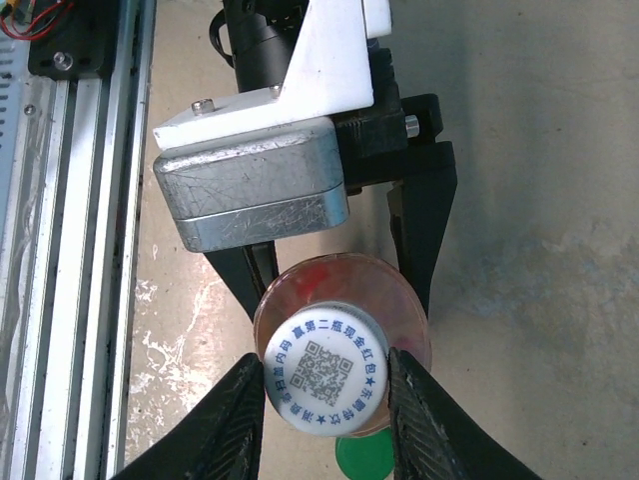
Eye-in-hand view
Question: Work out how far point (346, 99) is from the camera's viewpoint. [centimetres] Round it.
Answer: 9

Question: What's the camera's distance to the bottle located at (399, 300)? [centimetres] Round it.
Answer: 14

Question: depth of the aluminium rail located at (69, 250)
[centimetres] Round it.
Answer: 31

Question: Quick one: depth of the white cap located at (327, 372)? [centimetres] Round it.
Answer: 9

